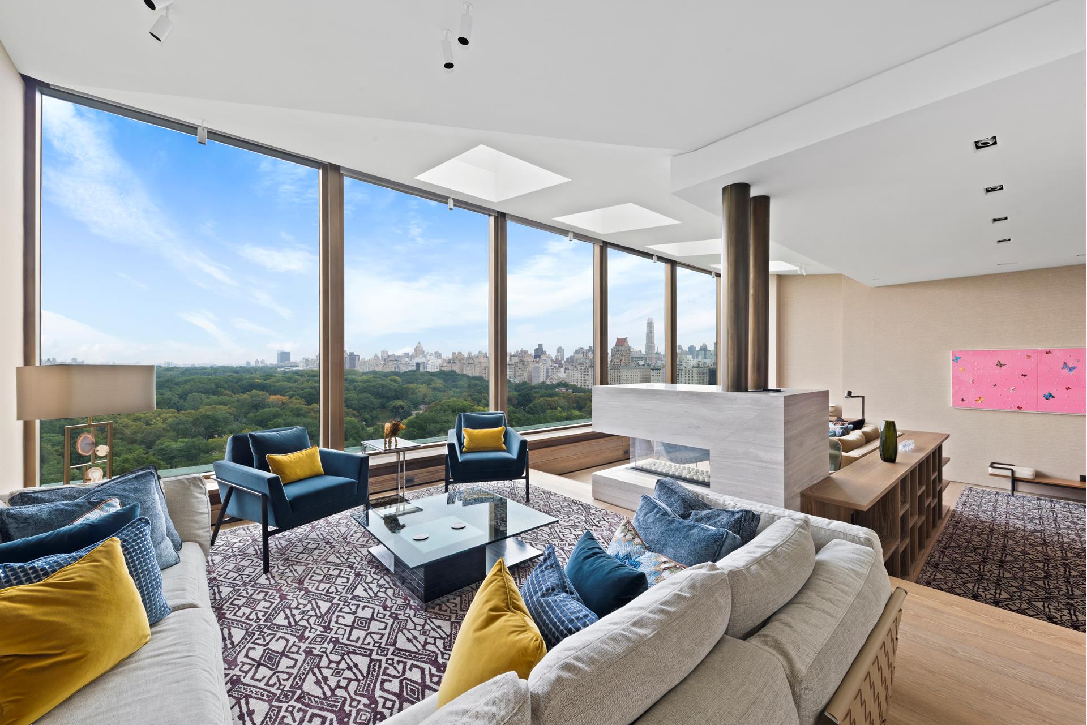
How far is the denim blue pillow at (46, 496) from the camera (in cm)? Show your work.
Edge pixels: (8, 499), (93, 489)
True size ≈ 35.2 cm
Size in the image = √((93 - 8)² + (499 - 489)²) = 86 px
Focal length ≈ 470 px
Distance = focal length × true size / size in the image = 470 × 35.2 / 86 = 192.4 cm
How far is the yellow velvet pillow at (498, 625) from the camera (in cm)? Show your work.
Edge pixels: (508, 571), (439, 710)
True size ≈ 33.1 cm
Size in the image = √((508 - 439)² + (710 - 571)²) = 155 px
Distance = focal length × true size / size in the image = 470 × 33.1 / 155 = 100.4 cm
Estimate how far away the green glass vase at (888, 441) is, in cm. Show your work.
Edge pixels: (888, 420), (888, 462)
True size ≈ 31.8 cm
Size in the image = 462 - 420 = 42 px
Distance = focal length × true size / size in the image = 470 × 31.8 / 42 = 355.9 cm
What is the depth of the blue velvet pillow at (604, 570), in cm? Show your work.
Edge pixels: (578, 539), (645, 591)
True size ≈ 23.6 cm
Size in the image = √((645 - 578)² + (591 - 539)²) = 85 px
Distance = focal length × true size / size in the image = 470 × 23.6 / 85 = 130.5 cm
